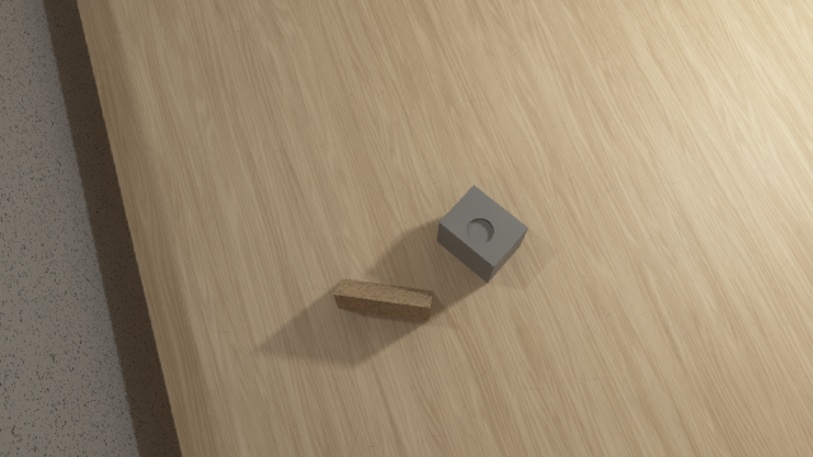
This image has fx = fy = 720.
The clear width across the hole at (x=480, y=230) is 35 mm.
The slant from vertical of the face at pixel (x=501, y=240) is 89 deg.
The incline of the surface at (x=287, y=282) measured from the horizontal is 0 deg.
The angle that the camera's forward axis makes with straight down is 20 deg.
